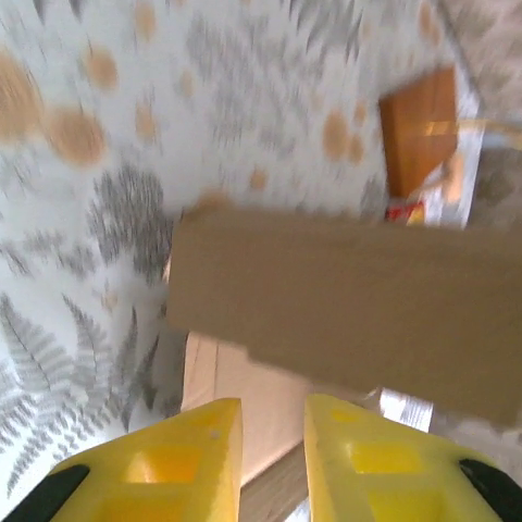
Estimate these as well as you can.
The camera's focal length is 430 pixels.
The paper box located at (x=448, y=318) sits 76 mm from the gripper's fingertips.
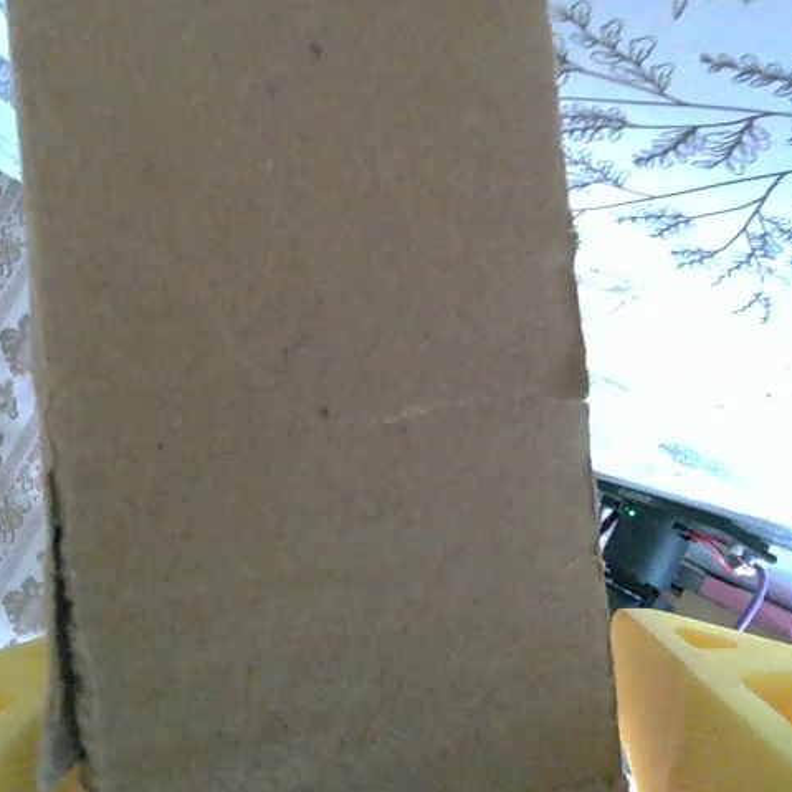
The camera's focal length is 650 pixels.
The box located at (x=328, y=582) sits 37 mm from the gripper's fingertips.
